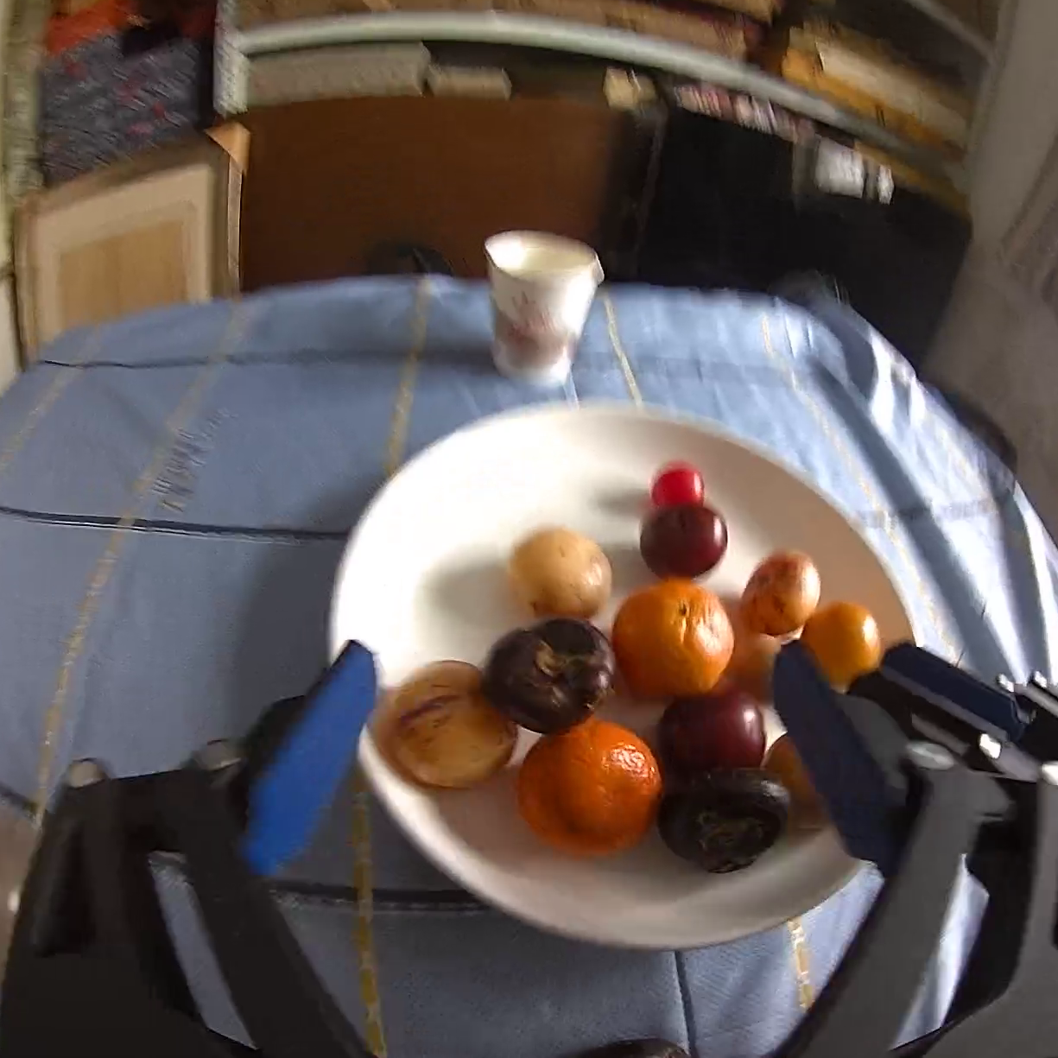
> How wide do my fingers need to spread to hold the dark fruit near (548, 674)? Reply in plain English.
The dark fruit near (548, 674) is approximately 1.4 in in width.
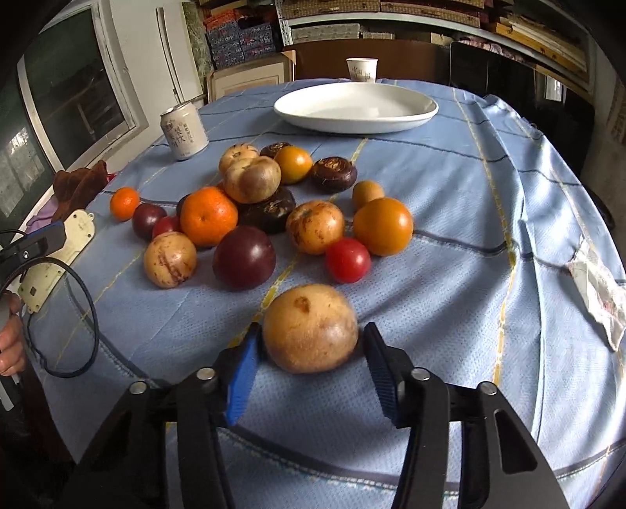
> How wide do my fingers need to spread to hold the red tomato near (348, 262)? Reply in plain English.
The red tomato near (348, 262) is approximately 1.0 in in width.
